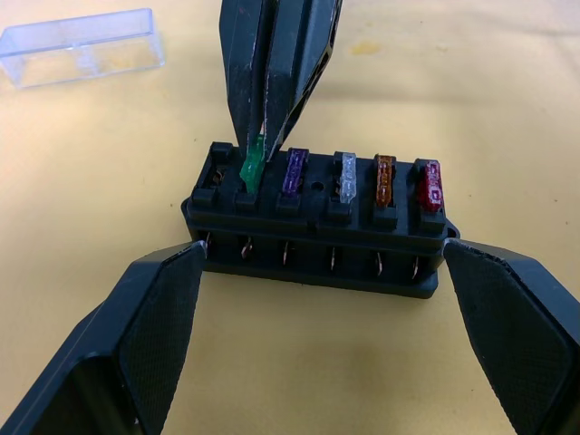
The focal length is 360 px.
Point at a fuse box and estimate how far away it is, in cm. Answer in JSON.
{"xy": [345, 221], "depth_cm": 12.2}
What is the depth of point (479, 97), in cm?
20.3
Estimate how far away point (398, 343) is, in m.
0.123
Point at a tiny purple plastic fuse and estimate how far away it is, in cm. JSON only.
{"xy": [296, 156], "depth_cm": 12.9}
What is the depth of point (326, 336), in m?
0.126
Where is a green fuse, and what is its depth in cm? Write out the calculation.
Position in the image: (252, 168)
Edge pixels: (246, 189), (262, 135)
Size in the image = √((262 − 246)² + (189 − 135)²) = 56 px
Actual size ≈ 2.0 cm
Distance from the camera = focal length × actual size / size in the image = 360 × 2.0 / 56 = 12.9 cm
